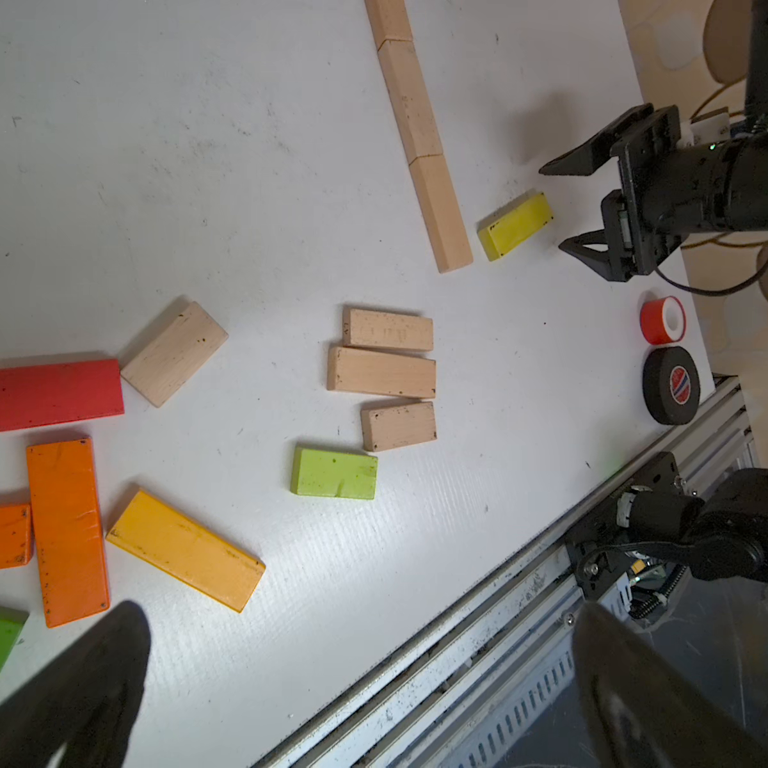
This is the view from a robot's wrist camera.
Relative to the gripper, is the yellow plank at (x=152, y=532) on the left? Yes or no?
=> Yes
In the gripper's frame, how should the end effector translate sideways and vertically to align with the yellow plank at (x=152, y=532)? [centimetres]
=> Go 12 cm to the left and 9 cm down.
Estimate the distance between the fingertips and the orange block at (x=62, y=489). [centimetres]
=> 20 cm from the fingertips.
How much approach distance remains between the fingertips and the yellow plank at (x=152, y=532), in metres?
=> 0.12 m or so.
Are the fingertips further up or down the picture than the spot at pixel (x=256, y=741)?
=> The fingertips are further up in the picture.
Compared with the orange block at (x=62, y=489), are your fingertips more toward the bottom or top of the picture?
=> The fingertips are closer to the bottom edge than the orange block at (x=62, y=489).
